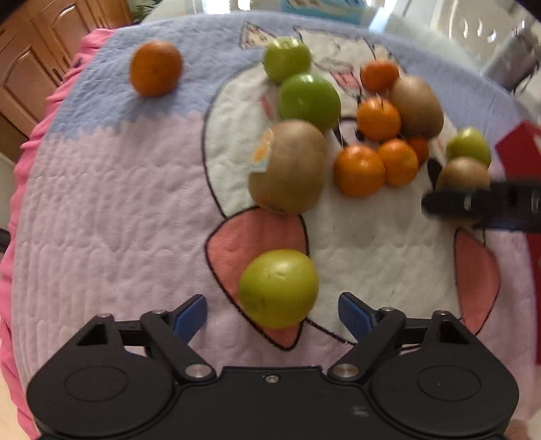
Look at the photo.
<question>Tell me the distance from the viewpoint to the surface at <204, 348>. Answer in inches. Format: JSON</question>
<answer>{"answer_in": 5.9}</answer>
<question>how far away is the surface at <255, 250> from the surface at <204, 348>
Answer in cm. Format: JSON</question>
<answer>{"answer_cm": 7.4}</answer>
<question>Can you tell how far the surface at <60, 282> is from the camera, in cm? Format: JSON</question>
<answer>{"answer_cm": 14.9}</answer>
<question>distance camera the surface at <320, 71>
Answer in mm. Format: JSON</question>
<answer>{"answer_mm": 215}</answer>
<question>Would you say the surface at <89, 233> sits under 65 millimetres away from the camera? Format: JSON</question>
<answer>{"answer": false}</answer>
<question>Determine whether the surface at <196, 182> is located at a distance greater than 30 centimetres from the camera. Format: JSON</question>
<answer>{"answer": false}</answer>
